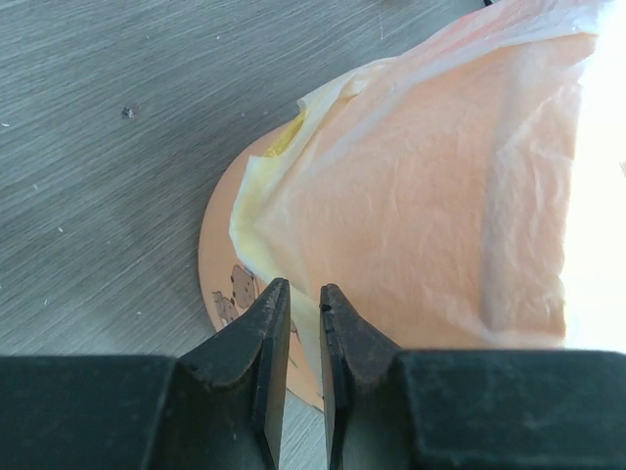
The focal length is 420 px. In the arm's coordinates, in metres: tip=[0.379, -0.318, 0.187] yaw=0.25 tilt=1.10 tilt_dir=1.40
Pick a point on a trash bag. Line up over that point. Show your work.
Trash bag: pixel (484, 183)
Spot straight below the gripper: (148, 280)
Gap right in the picture ≈ 0.016 m
Gap up in the picture ≈ 0.030 m
Picture right, in the arm's axes = (cos(yaw), sin(yaw)) = (cos(0.25), sin(0.25)) = (0.969, 0.247)
Picture up, in the arm's axes = (-sin(yaw), cos(yaw)) = (-0.247, 0.969)
Move = gap right · picture right + gap up · picture up = 0.016 · (0.969, 0.247) + 0.030 · (-0.247, 0.969) = (0.008, 0.033) m
Target = tip + move = (0.379, -0.318) + (0.008, 0.033) = (0.387, -0.285) m
Distance to move = √(0.008² + 0.033²) = 0.034 m
Lined up before the move (within 0.02 m)? 0.034 ≥ 0.02, so no
